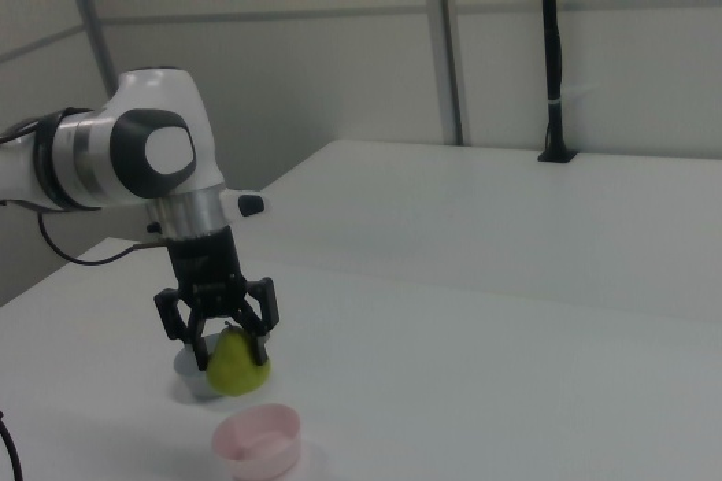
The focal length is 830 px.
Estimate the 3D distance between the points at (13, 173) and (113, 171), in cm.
10.3
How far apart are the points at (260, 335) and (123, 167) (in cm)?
26.9
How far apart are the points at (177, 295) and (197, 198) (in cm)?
14.1
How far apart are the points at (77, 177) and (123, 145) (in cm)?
6.2
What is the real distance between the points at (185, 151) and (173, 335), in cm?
24.8
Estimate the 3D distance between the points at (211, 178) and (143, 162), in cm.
11.8
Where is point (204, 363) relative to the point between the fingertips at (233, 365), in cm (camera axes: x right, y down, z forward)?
-3.6, -0.2, 0.0
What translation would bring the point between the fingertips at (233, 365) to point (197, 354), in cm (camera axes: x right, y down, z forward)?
-4.1, -1.4, -1.1
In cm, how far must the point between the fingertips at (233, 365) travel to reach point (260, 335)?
6.2
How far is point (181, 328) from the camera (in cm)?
102.4
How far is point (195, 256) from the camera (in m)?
0.942
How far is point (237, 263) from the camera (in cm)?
98.1
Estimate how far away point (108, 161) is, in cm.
80.4
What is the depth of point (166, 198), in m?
0.911
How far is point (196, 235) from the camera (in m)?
0.940
